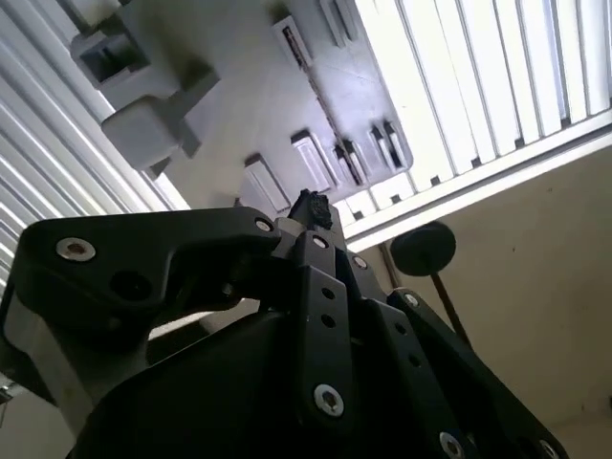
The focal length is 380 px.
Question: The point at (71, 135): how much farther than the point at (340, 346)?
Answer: The difference in camera distance, the point at (71, 135) minus the point at (340, 346), is 25 centimetres.

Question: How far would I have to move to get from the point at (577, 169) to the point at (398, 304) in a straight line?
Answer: The point at (398, 304) lies at a distance from the point at (577, 169) of about 141 centimetres.

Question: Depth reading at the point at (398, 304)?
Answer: From the viewpoint of this photo, the point at (398, 304) is 11 centimetres away.

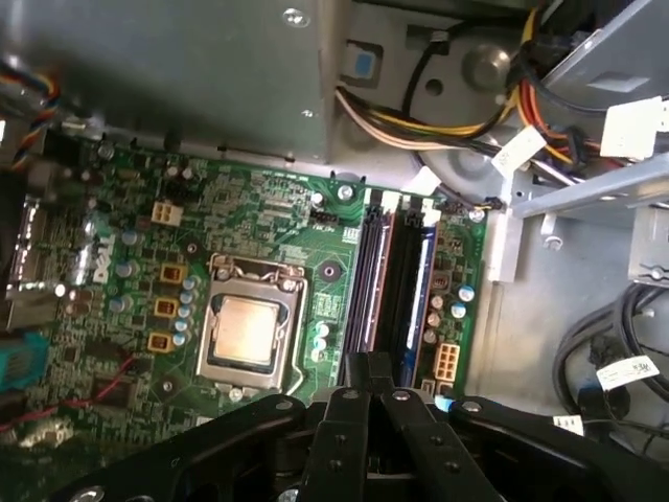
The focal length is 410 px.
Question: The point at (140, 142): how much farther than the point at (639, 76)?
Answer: The difference in camera distance, the point at (140, 142) minus the point at (639, 76), is 7 centimetres.

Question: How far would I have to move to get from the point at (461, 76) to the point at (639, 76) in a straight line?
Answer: The point at (639, 76) lies at a distance from the point at (461, 76) of about 9 centimetres.

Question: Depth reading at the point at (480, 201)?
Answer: From the viewpoint of this photo, the point at (480, 201) is 23 centimetres away.

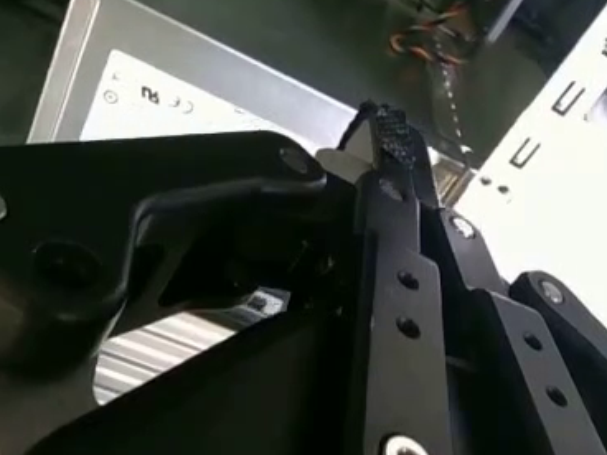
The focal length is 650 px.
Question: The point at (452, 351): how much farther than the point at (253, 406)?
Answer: The difference in camera distance, the point at (452, 351) minus the point at (253, 406), is 3 centimetres.

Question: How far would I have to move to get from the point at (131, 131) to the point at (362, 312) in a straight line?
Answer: The point at (362, 312) lies at a distance from the point at (131, 131) of about 17 centimetres.

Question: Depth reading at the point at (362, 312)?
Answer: From the viewpoint of this photo, the point at (362, 312) is 8 centimetres away.

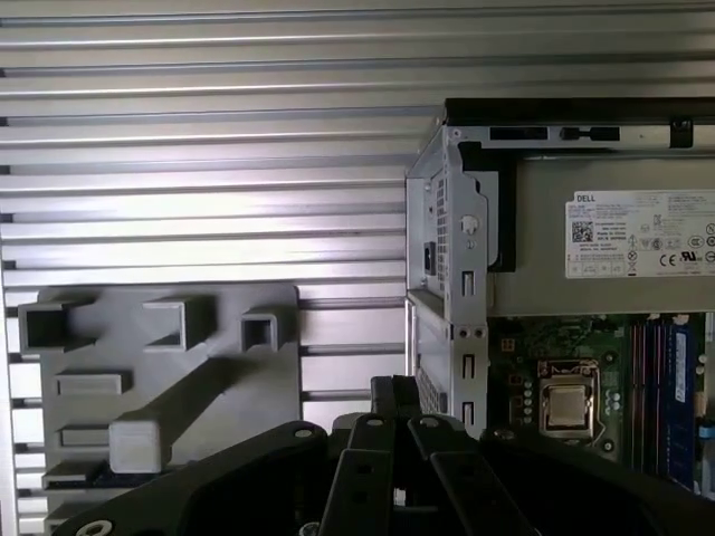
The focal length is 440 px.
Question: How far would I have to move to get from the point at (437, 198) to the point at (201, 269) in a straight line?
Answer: The point at (201, 269) lies at a distance from the point at (437, 198) of about 20 centimetres.

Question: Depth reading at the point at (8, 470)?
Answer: From the viewpoint of this photo, the point at (8, 470) is 38 centimetres away.

